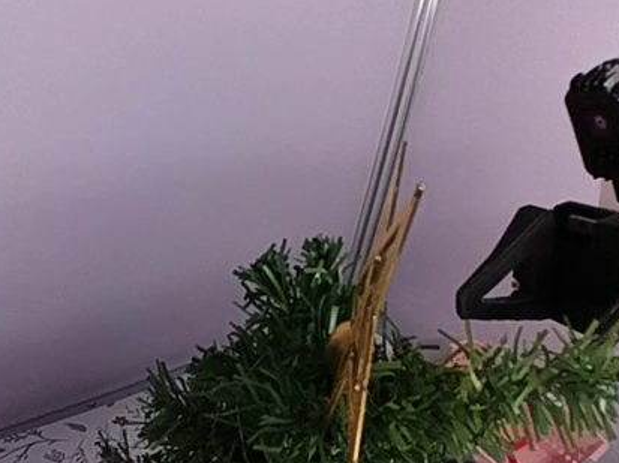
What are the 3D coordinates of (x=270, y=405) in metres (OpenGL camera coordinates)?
(-0.013, -0.061, -0.173)

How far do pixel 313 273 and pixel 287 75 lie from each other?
50.0 centimetres

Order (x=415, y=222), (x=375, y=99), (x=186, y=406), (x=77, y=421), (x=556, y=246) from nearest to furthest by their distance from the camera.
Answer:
(x=186, y=406) < (x=556, y=246) < (x=77, y=421) < (x=375, y=99) < (x=415, y=222)

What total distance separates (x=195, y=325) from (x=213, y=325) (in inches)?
1.53

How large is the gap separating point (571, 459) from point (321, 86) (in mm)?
667

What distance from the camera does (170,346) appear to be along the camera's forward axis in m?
0.697

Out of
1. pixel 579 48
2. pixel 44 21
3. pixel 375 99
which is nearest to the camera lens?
pixel 44 21

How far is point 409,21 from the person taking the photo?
812 millimetres

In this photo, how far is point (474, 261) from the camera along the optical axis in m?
0.838

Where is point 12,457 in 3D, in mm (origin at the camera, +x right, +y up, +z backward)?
(-335, -259, -474)

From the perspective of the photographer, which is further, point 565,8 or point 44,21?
point 565,8

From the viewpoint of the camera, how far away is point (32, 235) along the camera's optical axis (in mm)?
471

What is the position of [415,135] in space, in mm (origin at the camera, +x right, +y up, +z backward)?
(188, 168, -877)

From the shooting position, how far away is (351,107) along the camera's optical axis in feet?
2.595

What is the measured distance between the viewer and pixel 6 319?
0.480 metres

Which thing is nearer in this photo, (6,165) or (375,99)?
(6,165)

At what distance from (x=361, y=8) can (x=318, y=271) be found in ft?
2.018

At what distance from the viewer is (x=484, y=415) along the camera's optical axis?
0.162 meters

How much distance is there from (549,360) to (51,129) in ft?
1.507

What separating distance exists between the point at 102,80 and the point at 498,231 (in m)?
0.633

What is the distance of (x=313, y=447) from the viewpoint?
157 mm

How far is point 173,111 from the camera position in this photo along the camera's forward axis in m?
0.546
